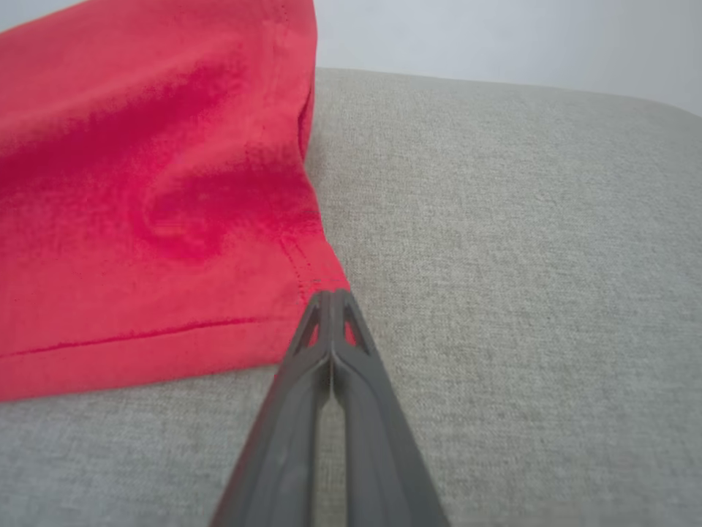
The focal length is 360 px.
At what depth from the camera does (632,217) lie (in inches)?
6.71

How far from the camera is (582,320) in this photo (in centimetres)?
12.7

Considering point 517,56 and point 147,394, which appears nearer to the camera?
point 147,394

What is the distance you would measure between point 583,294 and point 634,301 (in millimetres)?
20

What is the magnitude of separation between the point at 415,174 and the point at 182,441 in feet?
0.49

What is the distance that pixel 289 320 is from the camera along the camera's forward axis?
116 mm

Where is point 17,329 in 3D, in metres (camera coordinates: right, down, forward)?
(-0.107, 0.021, 0.108)

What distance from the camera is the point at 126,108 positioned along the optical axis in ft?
0.44

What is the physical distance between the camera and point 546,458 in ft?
0.31

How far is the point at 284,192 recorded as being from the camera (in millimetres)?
136

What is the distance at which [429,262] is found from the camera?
141 millimetres

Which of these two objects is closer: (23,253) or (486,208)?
(23,253)

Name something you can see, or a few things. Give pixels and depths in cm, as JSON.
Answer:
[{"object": "red cloth", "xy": [96, 219], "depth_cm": 13.2}]

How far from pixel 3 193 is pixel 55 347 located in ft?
0.23

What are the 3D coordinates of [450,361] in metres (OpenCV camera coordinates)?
(0.032, 0.032, 0.113)

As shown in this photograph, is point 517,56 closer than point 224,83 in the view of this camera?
No

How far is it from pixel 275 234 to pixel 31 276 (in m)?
0.09

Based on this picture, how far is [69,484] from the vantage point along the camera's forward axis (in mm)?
85
